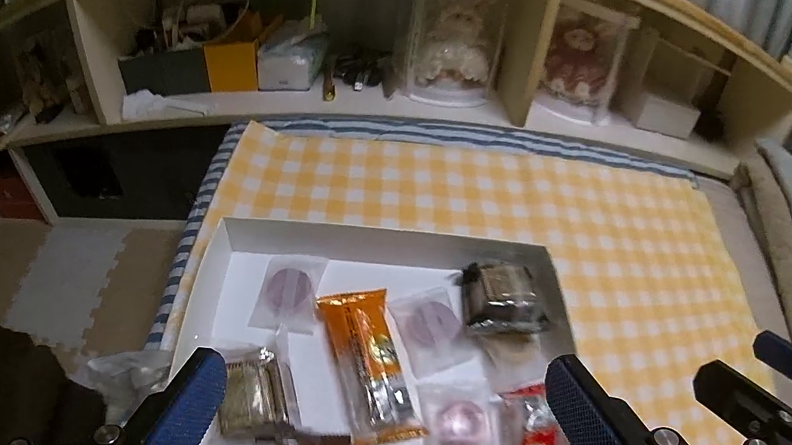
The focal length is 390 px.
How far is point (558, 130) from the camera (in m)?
0.557
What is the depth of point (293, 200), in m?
0.419
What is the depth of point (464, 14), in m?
0.499
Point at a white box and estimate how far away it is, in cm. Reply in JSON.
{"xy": [406, 262], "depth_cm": 37.7}
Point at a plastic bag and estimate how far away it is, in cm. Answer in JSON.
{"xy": [292, 280], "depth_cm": 35.2}
